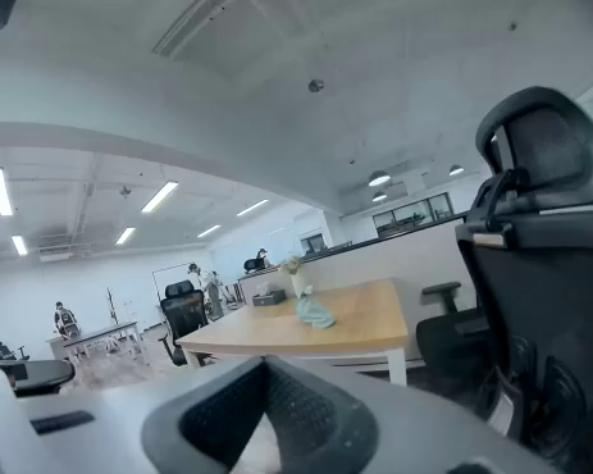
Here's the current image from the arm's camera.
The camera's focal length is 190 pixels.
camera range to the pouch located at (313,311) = 0.71 m
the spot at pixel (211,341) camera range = 0.82 m
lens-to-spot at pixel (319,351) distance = 0.58 m
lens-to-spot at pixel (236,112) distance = 2.36 m
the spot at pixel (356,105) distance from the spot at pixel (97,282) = 7.88 m
